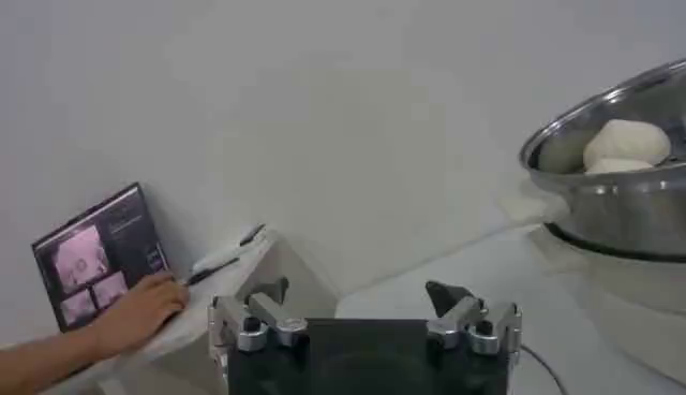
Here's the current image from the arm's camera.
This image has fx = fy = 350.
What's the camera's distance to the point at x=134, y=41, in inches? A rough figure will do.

It's 29 in away.

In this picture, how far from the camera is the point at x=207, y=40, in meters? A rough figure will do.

0.72 m, roughly.

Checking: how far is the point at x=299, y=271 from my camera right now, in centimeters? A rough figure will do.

It's about 82 cm away.

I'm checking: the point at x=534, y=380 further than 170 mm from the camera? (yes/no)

Yes.

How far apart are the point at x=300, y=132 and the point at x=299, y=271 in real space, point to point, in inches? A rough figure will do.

~12 in

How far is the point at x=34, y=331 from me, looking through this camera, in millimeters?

Roughly 1005 mm.

